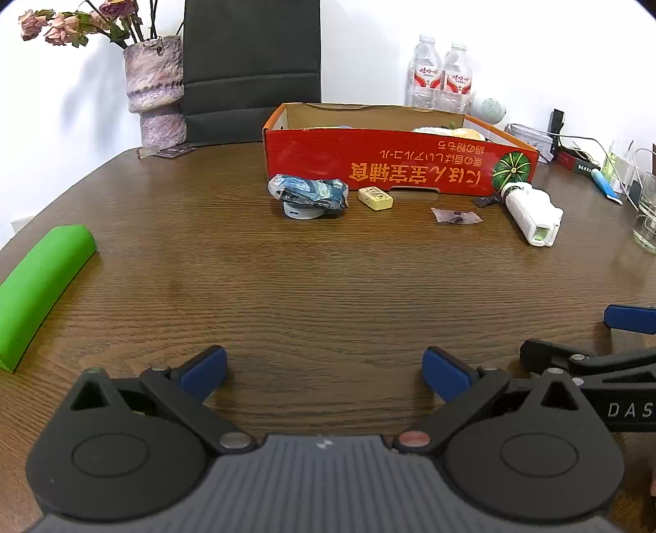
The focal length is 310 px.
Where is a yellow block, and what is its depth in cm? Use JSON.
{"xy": [375, 198], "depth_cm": 28.2}
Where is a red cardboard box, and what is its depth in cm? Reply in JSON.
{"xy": [381, 164], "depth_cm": 29.9}
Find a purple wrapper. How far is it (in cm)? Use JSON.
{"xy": [456, 215], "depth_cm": 28.4}
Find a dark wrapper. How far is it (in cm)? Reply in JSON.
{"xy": [488, 200], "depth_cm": 30.7}
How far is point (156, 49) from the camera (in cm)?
37.4
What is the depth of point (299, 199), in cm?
24.8
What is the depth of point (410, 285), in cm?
20.4
